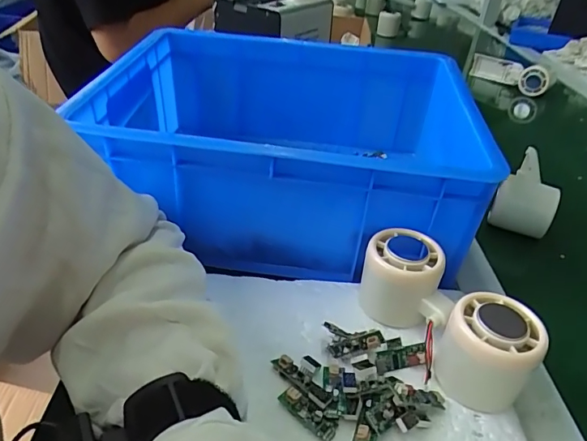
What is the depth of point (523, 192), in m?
0.47
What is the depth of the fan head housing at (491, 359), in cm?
29.5
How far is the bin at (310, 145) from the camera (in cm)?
45.6
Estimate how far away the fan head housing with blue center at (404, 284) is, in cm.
34.8
